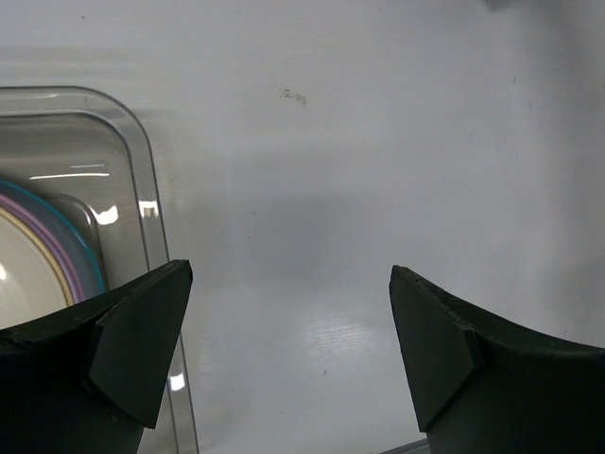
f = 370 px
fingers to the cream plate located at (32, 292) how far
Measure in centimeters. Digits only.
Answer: 20
